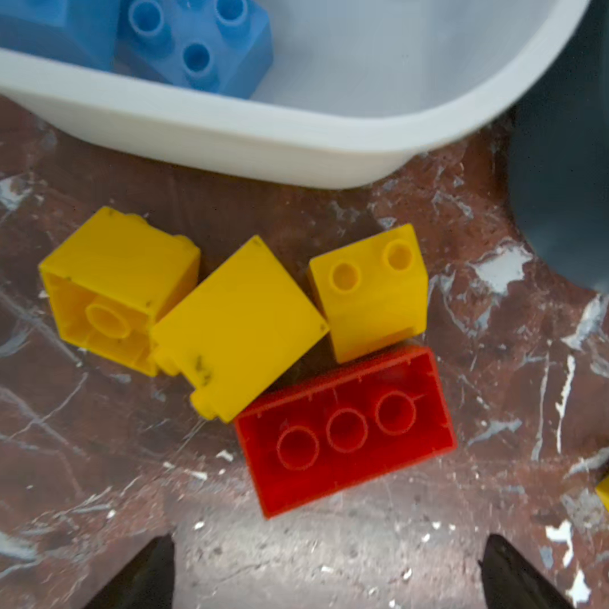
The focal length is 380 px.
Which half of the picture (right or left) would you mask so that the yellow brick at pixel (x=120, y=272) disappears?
left

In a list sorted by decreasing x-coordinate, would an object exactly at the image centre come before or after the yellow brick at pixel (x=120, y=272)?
before

